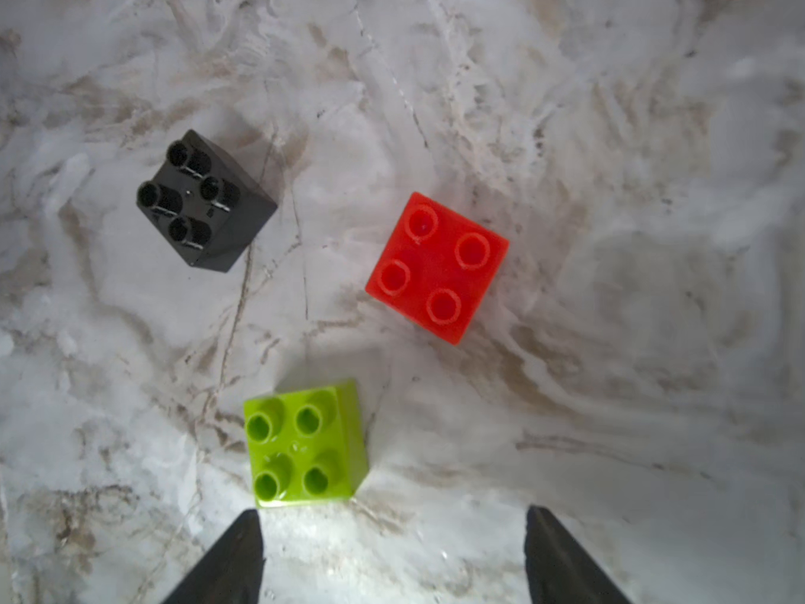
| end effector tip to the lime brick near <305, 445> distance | 40 millimeters |
